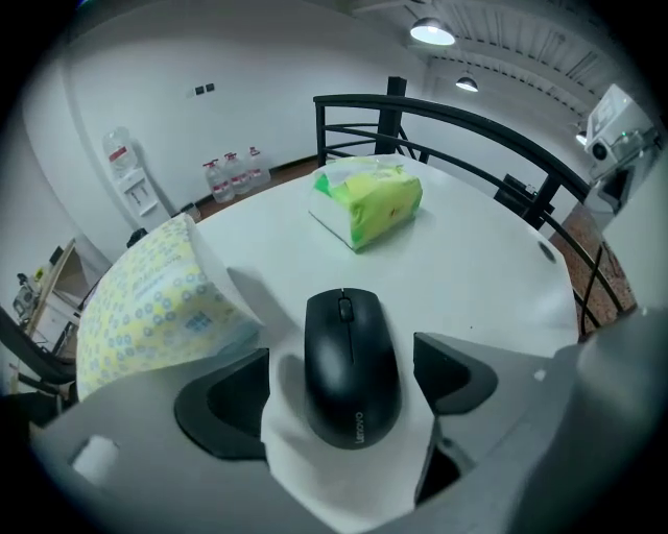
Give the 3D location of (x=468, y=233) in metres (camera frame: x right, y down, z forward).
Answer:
(0.209, -0.050, 0.209)

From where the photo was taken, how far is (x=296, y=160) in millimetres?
2178

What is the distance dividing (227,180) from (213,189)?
193 millimetres

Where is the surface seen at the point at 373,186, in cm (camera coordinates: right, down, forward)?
(3.6, -7.9, 14.8)

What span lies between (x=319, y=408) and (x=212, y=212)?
2192 mm

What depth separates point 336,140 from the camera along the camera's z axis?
218.6 centimetres

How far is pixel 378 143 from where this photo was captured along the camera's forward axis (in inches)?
60.46

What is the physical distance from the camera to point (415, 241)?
190mm

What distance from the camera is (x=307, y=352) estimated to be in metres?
0.10

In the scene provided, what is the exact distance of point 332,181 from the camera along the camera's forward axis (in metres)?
0.15

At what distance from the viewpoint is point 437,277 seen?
0.15 meters

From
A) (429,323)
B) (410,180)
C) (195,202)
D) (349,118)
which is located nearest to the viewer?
(429,323)

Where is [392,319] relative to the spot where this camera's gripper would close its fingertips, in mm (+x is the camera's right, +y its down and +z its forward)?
(39, -6, 16)

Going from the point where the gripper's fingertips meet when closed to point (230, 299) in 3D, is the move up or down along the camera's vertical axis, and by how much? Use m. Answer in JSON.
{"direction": "up", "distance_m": 0.033}

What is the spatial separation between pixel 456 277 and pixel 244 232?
0.27 meters

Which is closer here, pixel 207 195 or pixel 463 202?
pixel 463 202

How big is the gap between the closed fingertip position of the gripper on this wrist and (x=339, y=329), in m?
0.01

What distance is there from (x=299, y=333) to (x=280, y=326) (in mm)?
17

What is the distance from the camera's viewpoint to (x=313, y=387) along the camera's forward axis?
0.278 ft

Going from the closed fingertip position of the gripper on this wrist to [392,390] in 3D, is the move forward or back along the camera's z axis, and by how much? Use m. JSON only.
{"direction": "back", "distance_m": 0.025}

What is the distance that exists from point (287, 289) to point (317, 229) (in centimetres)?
8.9

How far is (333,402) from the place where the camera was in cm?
7.8

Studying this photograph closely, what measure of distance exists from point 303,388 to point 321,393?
0.060 feet

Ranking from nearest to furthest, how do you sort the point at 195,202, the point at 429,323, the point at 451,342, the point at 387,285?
the point at 451,342 → the point at 429,323 → the point at 387,285 → the point at 195,202

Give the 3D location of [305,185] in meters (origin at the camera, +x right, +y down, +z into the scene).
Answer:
(-0.062, -0.151, 0.279)

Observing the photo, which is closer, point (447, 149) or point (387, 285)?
point (387, 285)

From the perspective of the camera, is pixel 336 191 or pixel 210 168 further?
pixel 210 168
